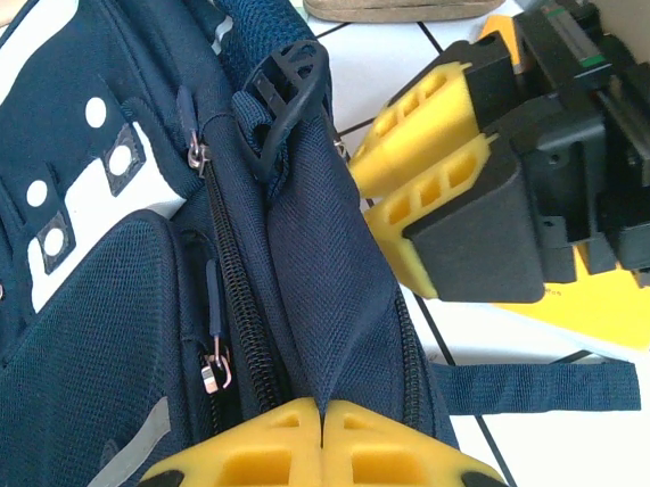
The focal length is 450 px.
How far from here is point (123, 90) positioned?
0.695ft

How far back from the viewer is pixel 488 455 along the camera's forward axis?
0.768ft

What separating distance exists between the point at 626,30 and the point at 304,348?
0.121 metres

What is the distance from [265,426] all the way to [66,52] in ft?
0.817

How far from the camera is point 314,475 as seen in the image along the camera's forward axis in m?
0.063

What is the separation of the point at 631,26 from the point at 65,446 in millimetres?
223

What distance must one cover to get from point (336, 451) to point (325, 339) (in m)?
0.028

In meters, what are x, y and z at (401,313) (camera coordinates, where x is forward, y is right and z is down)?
(0.113, 0.019, 0.018)

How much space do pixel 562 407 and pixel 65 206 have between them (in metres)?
0.275

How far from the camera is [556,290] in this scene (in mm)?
243

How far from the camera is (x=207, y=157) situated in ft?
0.470

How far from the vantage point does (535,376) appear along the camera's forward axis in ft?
0.767

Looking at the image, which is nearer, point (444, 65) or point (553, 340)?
point (444, 65)

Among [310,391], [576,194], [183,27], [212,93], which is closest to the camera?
[310,391]

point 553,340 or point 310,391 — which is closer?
point 310,391

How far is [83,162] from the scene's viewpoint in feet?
0.731

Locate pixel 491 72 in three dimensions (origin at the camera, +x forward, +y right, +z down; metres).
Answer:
(0.157, 0.057, -0.059)

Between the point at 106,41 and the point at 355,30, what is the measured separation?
0.688 ft

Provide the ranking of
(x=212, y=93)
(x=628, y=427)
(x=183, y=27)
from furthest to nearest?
(x=628, y=427) → (x=183, y=27) → (x=212, y=93)

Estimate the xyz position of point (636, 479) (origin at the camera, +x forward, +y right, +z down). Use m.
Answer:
(0.219, 0.153, 0.116)

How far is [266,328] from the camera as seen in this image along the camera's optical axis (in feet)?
0.358

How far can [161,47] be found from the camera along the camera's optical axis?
20.1 cm

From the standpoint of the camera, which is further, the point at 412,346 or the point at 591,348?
the point at 591,348
